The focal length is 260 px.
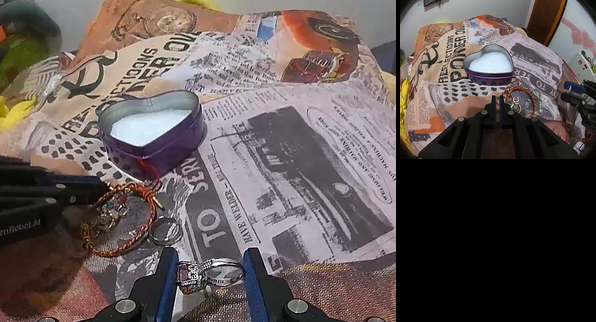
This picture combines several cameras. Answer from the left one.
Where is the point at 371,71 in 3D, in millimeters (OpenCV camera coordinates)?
(307, -172, 386)

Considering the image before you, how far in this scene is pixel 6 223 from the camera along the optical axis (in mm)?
104

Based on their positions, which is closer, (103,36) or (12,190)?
(12,190)

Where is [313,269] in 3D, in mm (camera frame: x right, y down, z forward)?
(66, 61, 132)

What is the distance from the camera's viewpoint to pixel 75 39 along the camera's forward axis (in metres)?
1.492

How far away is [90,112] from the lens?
11.39 inches

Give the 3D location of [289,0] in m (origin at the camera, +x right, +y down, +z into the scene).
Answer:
(0.461, -0.858, 1.153)

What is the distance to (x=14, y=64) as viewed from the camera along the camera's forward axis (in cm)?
124.9

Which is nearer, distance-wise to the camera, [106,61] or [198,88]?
[198,88]

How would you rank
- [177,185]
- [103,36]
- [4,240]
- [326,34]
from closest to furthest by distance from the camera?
[4,240]
[177,185]
[326,34]
[103,36]

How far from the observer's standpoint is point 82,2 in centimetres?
130.6

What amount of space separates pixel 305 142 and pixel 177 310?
0.581 feet

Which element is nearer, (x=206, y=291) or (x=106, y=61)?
(x=206, y=291)

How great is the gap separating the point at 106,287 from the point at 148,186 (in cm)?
9.0

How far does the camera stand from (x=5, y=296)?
123 millimetres

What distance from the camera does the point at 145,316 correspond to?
7.2 centimetres

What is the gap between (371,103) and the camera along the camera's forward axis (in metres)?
0.283

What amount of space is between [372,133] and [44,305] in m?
0.314

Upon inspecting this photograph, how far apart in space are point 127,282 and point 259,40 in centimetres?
57.2

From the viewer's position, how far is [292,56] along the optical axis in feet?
1.550

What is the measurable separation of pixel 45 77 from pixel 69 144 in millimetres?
895

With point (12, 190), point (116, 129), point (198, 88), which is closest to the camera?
point (12, 190)

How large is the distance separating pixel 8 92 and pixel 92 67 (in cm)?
93.1
